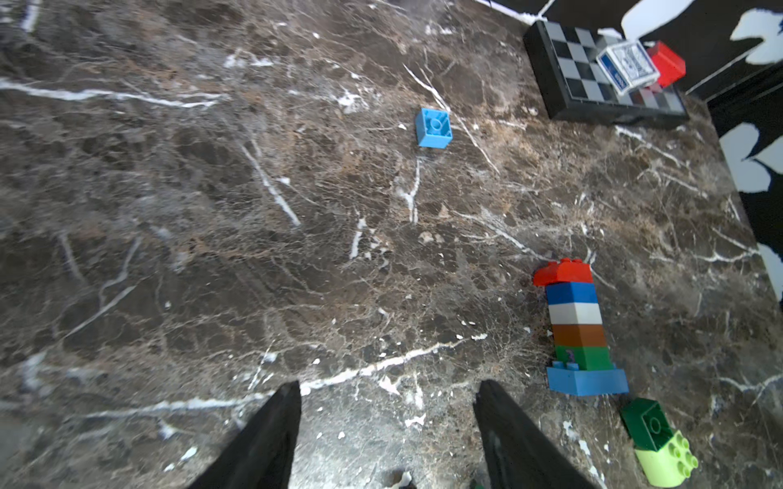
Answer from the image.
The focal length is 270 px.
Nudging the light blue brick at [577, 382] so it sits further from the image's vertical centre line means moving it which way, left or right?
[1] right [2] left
1
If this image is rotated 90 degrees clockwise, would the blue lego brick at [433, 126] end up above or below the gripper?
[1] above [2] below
2
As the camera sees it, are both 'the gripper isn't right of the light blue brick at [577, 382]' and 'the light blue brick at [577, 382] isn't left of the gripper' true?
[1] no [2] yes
2
